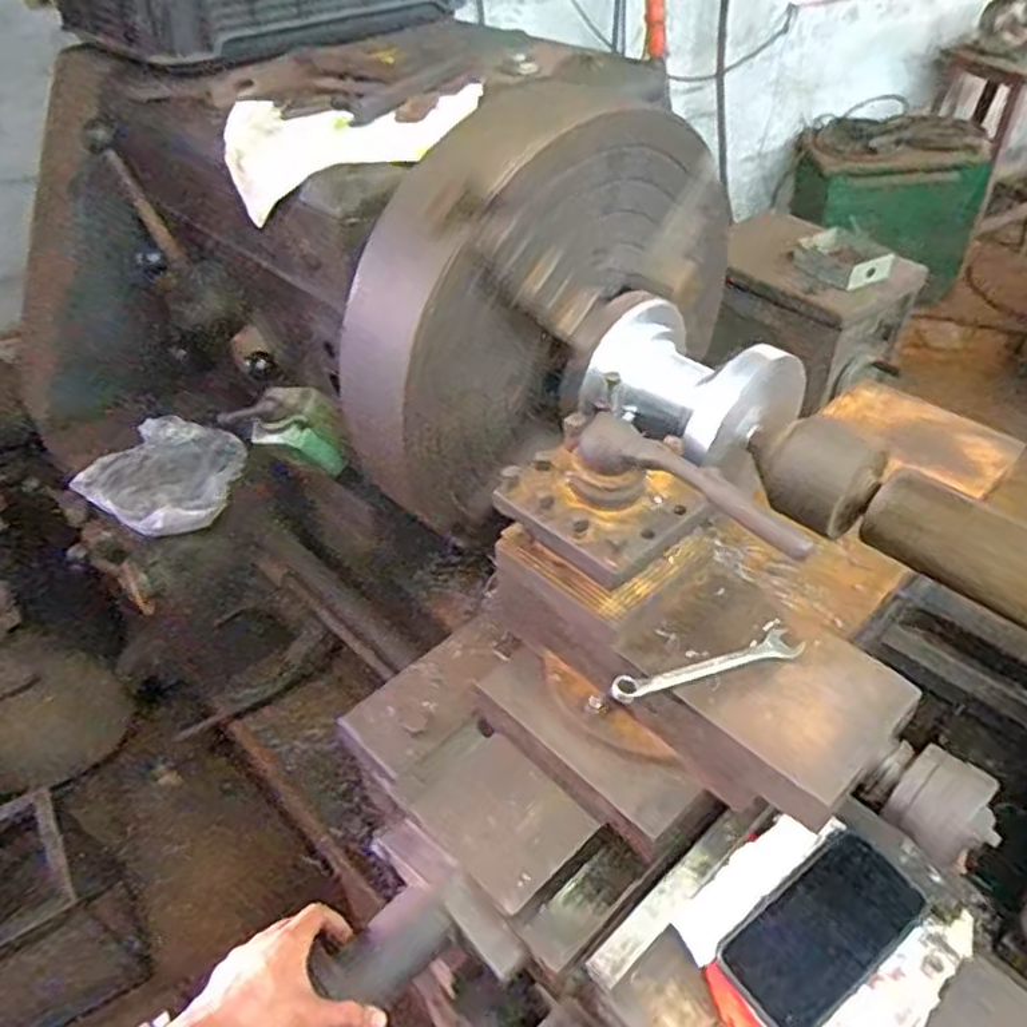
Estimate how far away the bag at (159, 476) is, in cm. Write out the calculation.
Edges: (101, 456), (208, 527)
Actual span parallel to the image plane ≈ 18.7 cm
Span in the image = √((208 − 101)² + (527 − 456)²) = 128 px
Focal length ≈ 830 px
Distance = focal length × actual span / span in the image = 830 × 18.7 / 128 = 121.3 cm
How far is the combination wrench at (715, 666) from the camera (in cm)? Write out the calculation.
Edges: (606, 695), (802, 643)
Actual span parallel to the image plane ≈ 16.0 cm
Span in the image = √((802 − 606)² + (695 − 643)²) = 203 px
Distance = focal length × actual span / span in the image = 830 × 16.0 / 203 = 65.4 cm
